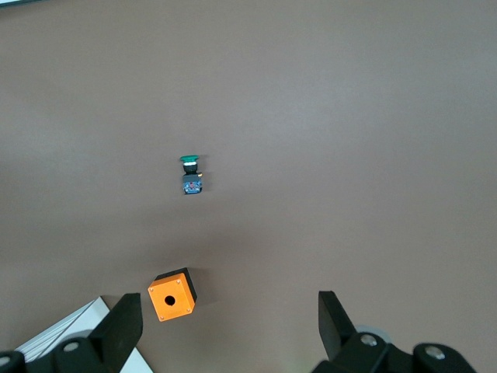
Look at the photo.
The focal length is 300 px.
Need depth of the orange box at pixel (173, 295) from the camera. 61.2 centimeters
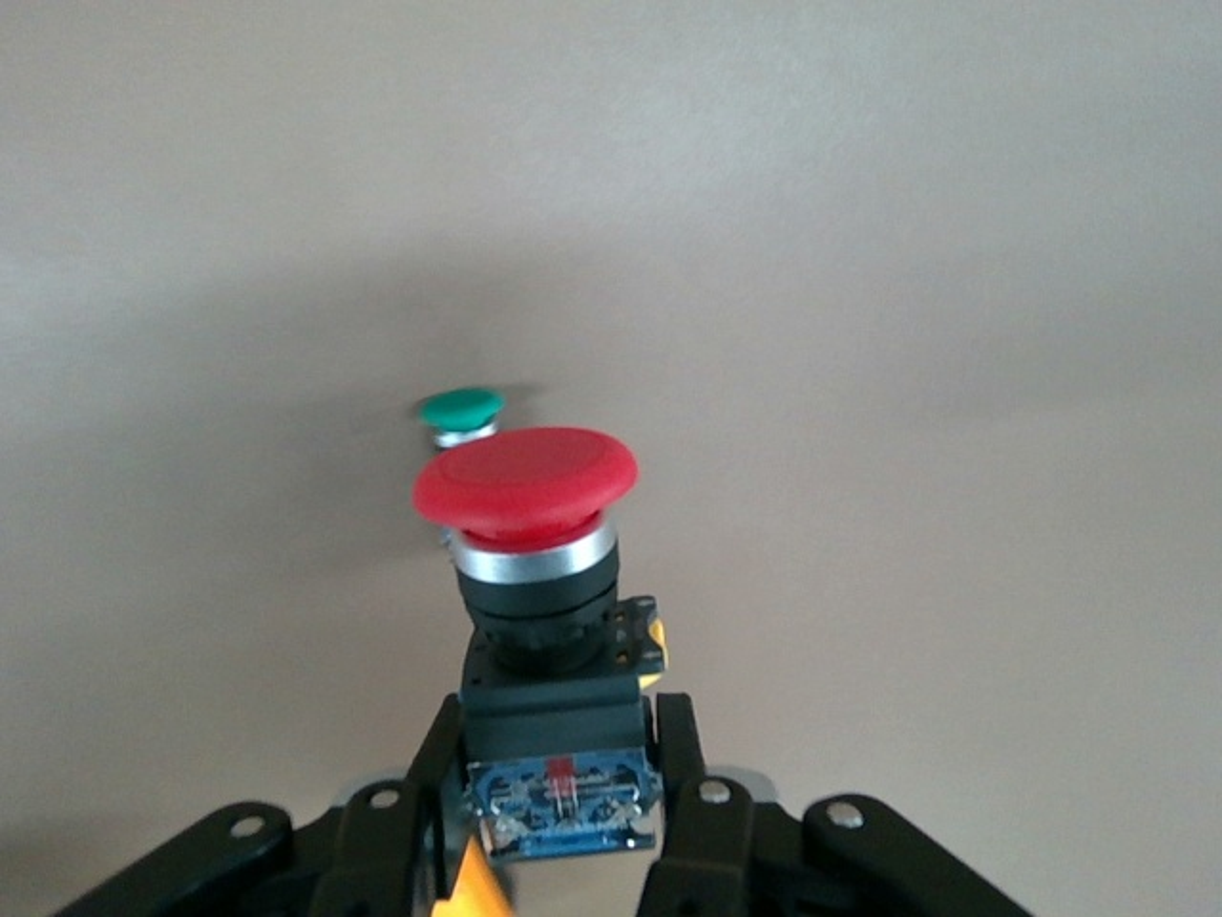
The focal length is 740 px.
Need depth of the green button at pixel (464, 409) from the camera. 33.8 centimeters
